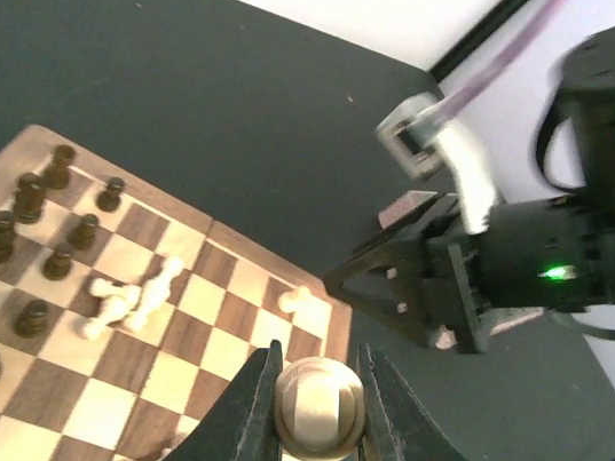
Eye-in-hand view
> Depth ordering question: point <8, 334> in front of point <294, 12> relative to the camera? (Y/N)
Y
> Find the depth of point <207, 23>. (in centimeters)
Point <207, 23> sits 53.5 cm from the camera.
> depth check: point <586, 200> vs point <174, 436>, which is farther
Out of point <586, 200> and point <174, 436>, the one further from the camera is point <174, 436>.
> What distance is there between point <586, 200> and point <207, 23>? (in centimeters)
In the real scene, point <586, 200> and point <207, 23> are separated by 47.8 cm, point to point.
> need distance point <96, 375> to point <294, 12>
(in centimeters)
Straight-line distance, point <96, 375> to point <294, 12>: 61.6 cm.
